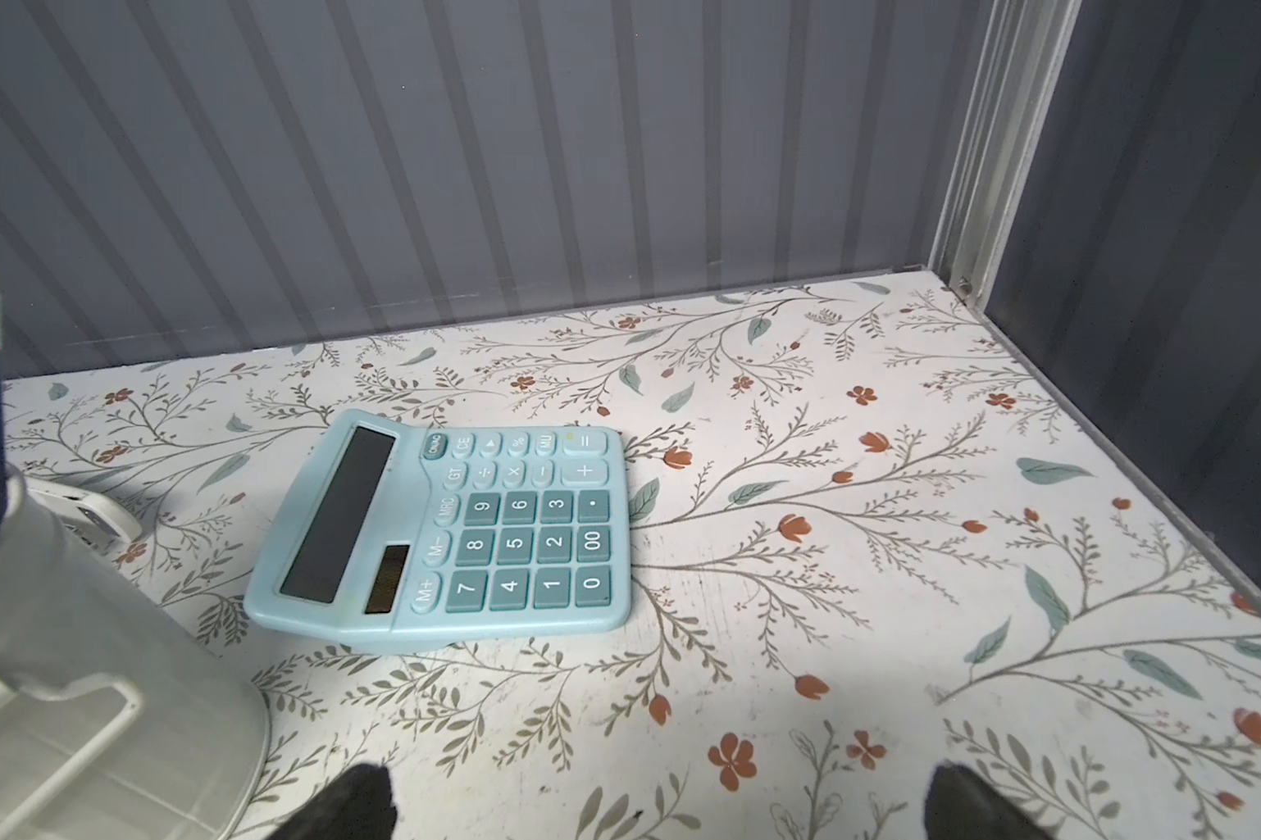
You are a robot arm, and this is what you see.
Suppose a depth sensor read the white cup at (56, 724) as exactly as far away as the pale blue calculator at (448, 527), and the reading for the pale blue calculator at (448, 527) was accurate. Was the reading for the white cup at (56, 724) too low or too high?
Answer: too high
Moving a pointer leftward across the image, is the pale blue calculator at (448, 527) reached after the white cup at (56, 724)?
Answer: no
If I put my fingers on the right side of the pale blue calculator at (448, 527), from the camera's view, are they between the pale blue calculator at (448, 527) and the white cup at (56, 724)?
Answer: no
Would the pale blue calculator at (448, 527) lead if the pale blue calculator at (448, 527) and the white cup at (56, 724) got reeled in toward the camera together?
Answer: no
